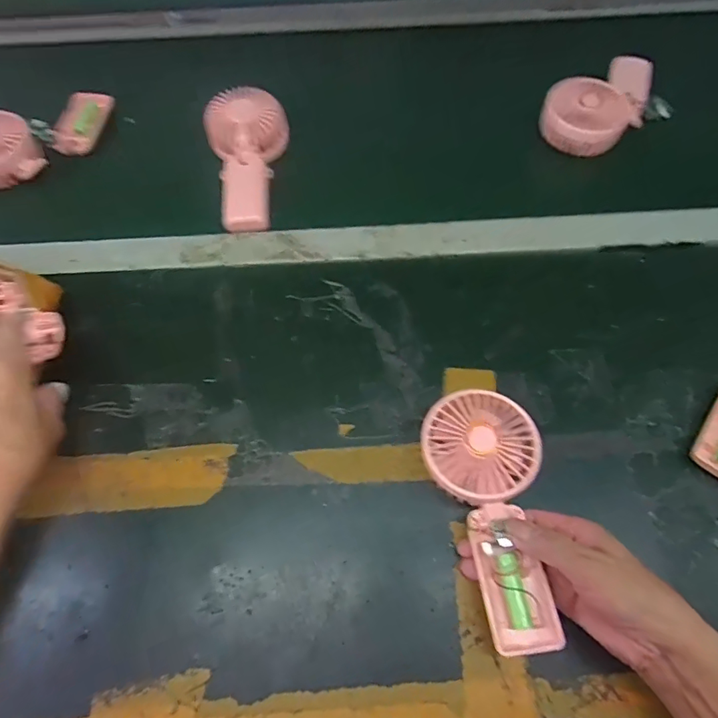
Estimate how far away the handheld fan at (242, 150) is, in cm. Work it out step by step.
Edge pixels: (238, 86), (265, 230)
Physical span ≈ 15.9 cm
Span in pixels = sqrt((265 - 238)^2 + (230 - 86)^2) = 147 px
Focal length ≈ 480 px
Distance from the camera = focal length * physical span / span in pixels = 480 * 15.9 / 147 = 51.9 cm
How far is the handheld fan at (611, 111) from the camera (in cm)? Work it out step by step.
Edge pixels: (539, 128), (652, 80)
Physical span ≈ 14.1 cm
Span in pixels = sqrt((652 - 539)^2 + (128 - 80)^2) = 123 px
Distance from the camera = focal length * physical span / span in pixels = 480 * 14.1 / 123 = 55.0 cm
